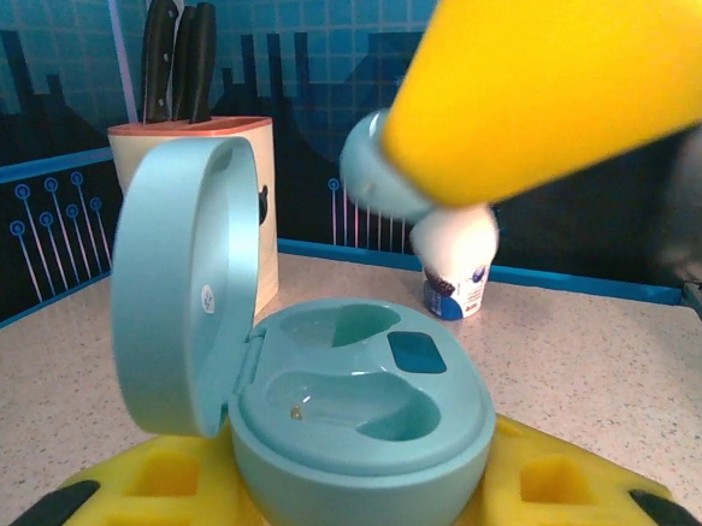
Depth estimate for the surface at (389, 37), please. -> ~23.7 inches.
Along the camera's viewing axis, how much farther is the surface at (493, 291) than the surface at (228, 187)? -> ~18.6 inches.
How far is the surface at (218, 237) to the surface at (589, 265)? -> ~24.7 inches.
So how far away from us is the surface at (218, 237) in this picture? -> ~3.5 inches.
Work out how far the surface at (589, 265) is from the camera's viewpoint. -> ~24.2 inches.
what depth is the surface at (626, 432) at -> ~13.5 inches.
